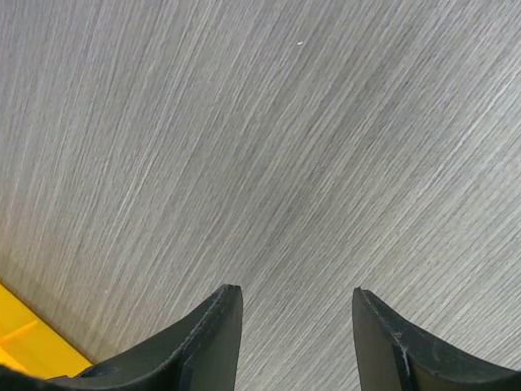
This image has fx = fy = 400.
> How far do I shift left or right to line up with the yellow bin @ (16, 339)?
23.8 cm left
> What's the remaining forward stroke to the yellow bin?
7.1 cm
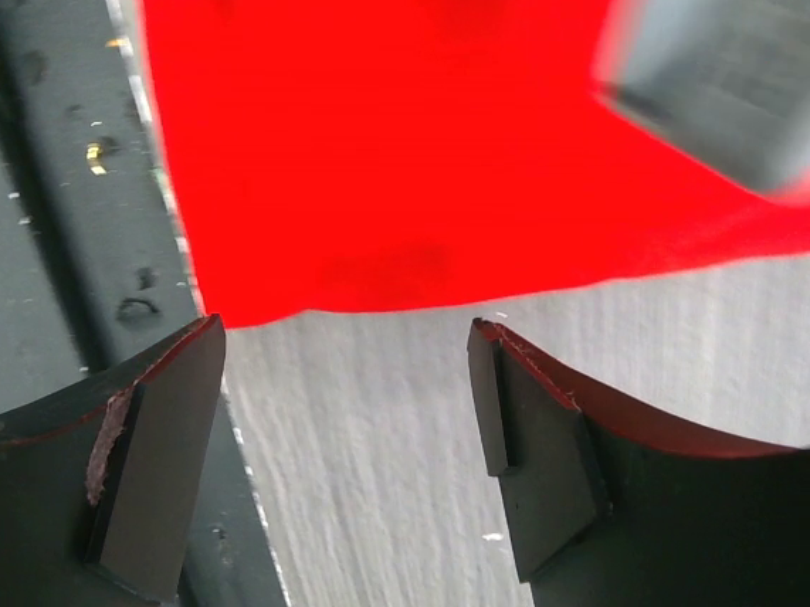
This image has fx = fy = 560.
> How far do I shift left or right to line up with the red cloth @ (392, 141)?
1.3 cm right
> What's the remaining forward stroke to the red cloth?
6.3 cm
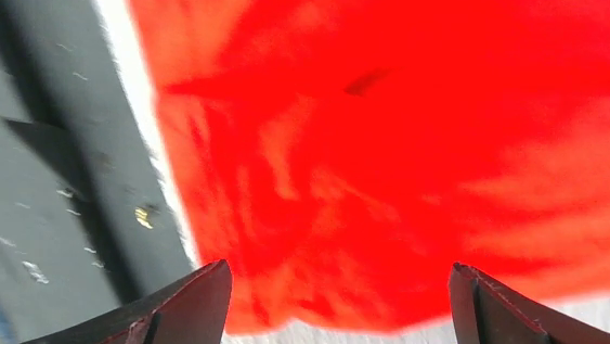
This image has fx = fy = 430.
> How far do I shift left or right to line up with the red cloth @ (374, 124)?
1.3 cm right
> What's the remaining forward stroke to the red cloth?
6.3 cm
